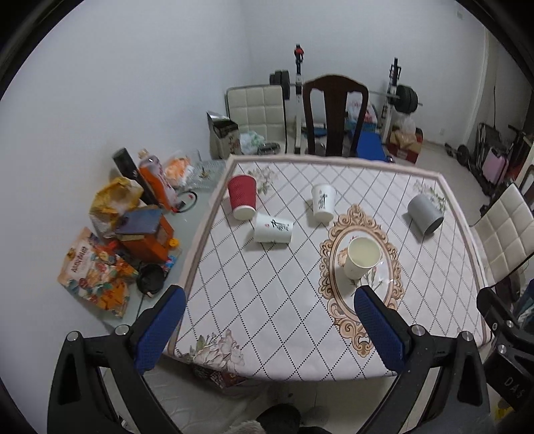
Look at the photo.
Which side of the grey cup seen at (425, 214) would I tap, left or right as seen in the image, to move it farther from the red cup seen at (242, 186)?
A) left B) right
A) left
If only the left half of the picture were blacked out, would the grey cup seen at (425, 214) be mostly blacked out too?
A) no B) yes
A) no
